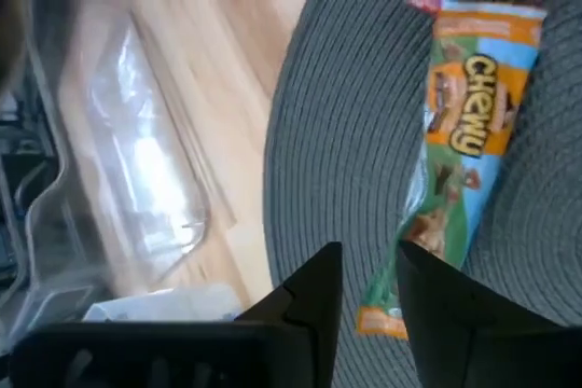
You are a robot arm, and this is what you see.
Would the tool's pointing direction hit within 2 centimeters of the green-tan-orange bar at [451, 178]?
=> Nope
